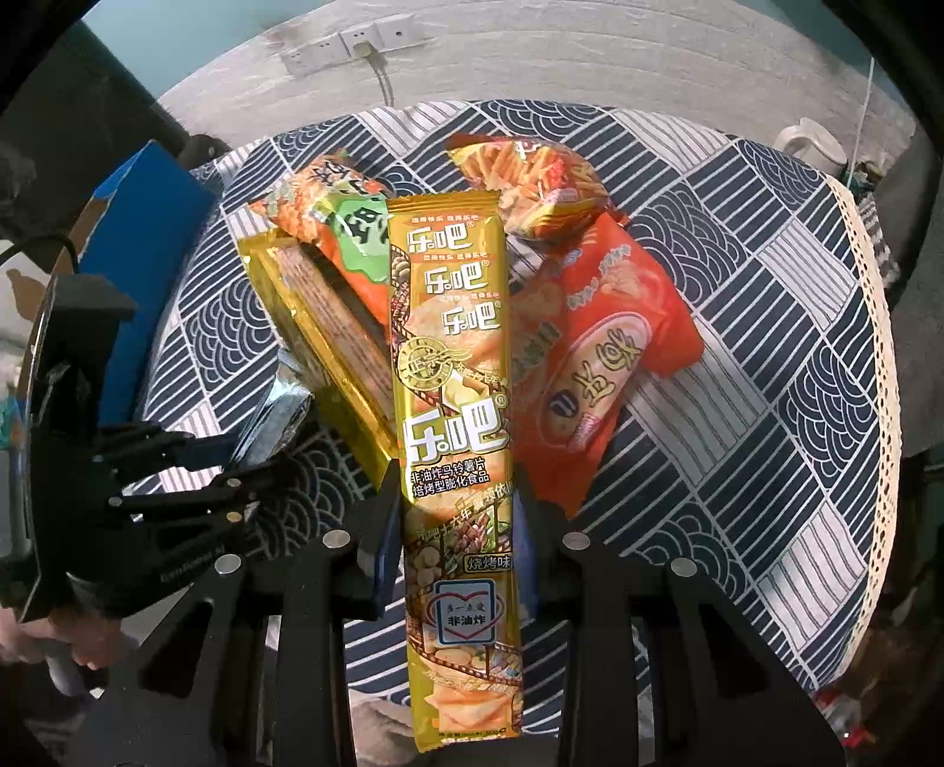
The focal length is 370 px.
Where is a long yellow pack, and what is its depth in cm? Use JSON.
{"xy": [450, 344], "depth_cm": 10.6}
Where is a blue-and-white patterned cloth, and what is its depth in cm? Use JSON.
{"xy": [742, 464], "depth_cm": 15.1}
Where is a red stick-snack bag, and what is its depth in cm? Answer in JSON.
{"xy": [601, 310], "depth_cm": 15.7}
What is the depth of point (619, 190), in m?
0.20
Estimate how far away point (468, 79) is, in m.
0.58
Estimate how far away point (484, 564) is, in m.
0.10
